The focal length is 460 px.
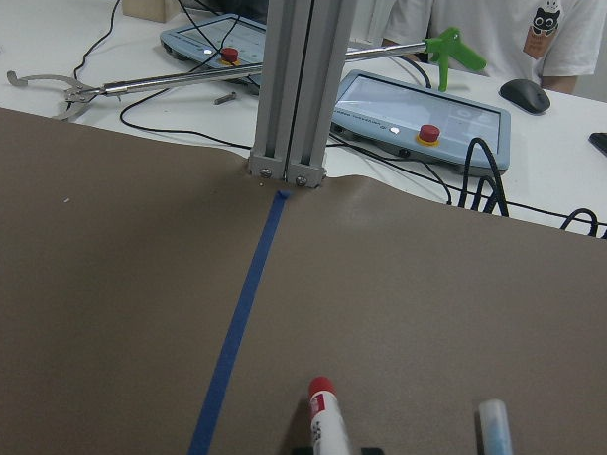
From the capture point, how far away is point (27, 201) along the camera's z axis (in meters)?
0.361

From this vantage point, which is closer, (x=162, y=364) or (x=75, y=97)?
(x=162, y=364)

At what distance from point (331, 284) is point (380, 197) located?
119mm

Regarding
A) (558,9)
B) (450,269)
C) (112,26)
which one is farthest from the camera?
(558,9)

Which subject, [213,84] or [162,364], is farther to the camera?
[213,84]

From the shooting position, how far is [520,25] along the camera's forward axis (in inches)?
44.18

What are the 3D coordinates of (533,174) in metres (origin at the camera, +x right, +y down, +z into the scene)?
(0.366, -0.084, 0.731)

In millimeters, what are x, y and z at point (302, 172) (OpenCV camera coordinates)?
(-1, -49, 411)

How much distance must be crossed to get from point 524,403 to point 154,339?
0.238 metres

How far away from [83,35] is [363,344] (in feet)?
2.785

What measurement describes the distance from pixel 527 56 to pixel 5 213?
1.199m

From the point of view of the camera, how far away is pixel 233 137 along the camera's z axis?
0.683m

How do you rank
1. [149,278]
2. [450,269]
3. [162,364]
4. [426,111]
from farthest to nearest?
[426,111]
[450,269]
[149,278]
[162,364]

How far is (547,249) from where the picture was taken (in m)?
0.419

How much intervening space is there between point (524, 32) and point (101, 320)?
3.936 feet

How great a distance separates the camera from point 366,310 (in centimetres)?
33.1

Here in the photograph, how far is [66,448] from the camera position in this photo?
0.232m

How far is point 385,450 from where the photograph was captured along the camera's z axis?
25.7cm

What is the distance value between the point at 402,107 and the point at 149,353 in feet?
2.053

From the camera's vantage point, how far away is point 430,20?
3.923ft

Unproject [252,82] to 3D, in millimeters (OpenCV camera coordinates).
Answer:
(-84, -240, 763)

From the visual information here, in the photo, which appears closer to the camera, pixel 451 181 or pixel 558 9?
pixel 451 181

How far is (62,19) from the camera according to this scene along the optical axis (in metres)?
0.912
